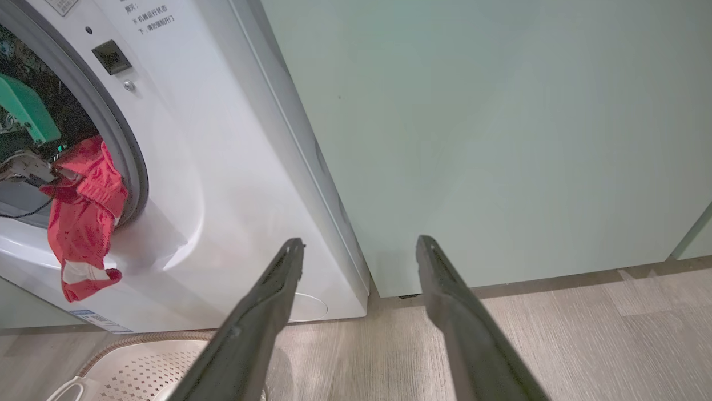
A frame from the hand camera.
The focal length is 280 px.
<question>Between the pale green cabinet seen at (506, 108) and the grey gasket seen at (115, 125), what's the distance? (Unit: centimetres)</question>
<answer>About 35.3 cm</answer>
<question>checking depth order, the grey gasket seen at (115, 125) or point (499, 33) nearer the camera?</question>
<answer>Point (499, 33)</answer>
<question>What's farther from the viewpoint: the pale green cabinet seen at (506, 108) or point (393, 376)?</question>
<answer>Point (393, 376)</answer>
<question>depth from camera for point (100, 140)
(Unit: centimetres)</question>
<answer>About 29.3 cm</answer>
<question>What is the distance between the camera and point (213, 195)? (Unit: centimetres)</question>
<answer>About 29.1 cm</answer>
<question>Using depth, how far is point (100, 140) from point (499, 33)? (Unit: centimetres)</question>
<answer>About 39.3 cm</answer>
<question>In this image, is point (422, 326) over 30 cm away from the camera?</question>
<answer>Yes</answer>
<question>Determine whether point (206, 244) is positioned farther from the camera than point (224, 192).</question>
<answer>Yes</answer>
